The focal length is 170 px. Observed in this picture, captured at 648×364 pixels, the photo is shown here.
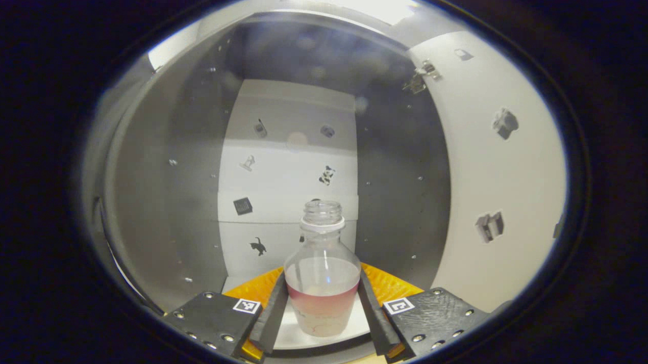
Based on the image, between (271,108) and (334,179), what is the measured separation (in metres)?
0.293

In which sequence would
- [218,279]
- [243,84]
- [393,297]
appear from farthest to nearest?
[243,84]
[218,279]
[393,297]

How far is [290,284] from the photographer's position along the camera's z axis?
9.4 centimetres

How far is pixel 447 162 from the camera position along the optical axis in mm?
197

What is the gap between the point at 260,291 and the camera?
0.081m

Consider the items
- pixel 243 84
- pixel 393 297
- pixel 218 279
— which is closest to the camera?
pixel 393 297

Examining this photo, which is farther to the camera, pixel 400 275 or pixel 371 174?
pixel 371 174

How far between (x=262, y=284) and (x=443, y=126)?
322 mm

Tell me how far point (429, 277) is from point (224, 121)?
56.2 cm

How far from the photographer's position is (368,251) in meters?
0.384

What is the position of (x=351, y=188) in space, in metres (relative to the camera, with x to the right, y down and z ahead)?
(0.079, 0.020, 0.456)

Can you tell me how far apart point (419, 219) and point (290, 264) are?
247mm

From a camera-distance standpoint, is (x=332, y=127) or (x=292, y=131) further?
(x=332, y=127)

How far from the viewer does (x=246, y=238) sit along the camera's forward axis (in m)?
0.339

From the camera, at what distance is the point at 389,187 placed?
1.119ft

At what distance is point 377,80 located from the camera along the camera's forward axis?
0.347 m

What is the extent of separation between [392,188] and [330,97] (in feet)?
1.252

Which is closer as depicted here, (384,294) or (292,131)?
(384,294)

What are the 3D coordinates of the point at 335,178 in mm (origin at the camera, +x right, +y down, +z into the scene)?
(31, -12, 442)

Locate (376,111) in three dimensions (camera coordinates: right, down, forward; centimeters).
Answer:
(14.0, -21.4, 38.5)

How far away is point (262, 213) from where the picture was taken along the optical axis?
0.360m

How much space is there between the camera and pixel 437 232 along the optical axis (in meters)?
0.206

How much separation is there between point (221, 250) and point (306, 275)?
34.2 cm
